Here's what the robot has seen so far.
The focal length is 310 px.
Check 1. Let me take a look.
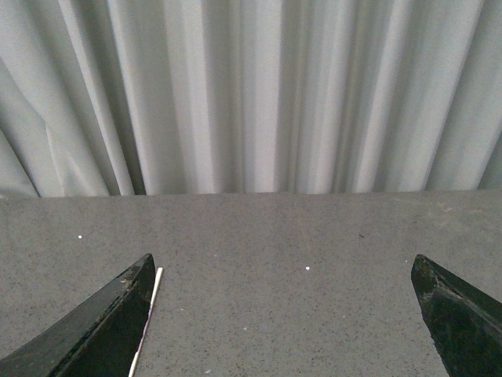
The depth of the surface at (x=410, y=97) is 0.64 metres.
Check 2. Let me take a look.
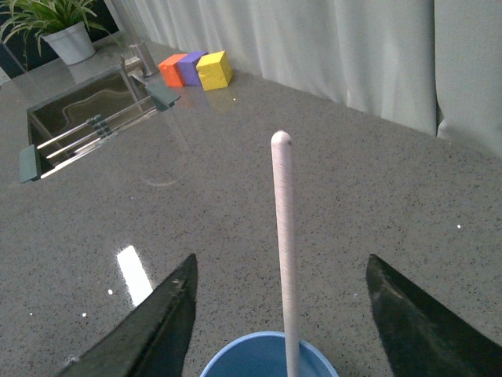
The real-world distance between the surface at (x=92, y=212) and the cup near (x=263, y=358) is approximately 0.41 metres.
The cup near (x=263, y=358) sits 0.21 metres from the camera.
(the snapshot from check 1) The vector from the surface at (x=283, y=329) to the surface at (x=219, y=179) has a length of 0.40 metres.
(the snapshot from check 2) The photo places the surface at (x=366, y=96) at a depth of 0.47 metres.
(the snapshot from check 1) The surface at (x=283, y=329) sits 0.40 metres from the camera.
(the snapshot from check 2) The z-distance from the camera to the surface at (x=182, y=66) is 0.74 metres.
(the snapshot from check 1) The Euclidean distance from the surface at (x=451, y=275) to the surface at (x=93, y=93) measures 0.64 metres.
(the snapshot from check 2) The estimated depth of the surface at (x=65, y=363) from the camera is 0.31 metres.
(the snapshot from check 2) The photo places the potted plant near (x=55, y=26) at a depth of 1.20 metres.
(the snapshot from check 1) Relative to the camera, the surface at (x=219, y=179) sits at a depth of 0.73 metres.
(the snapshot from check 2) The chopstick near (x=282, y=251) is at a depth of 0.14 metres.
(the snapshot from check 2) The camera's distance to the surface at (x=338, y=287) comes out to 0.29 metres.
